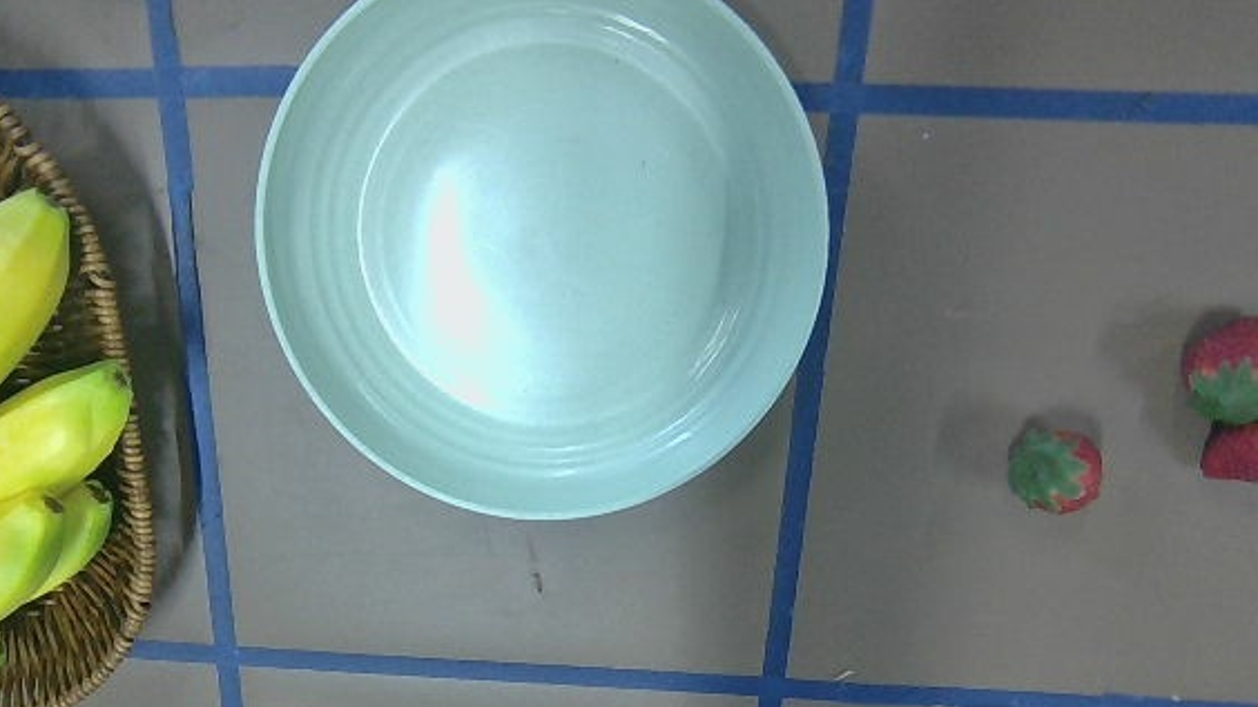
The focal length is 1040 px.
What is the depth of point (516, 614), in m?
0.44
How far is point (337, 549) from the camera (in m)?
0.43
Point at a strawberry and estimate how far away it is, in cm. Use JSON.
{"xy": [1058, 469], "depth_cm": 37.3}
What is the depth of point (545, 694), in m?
0.45
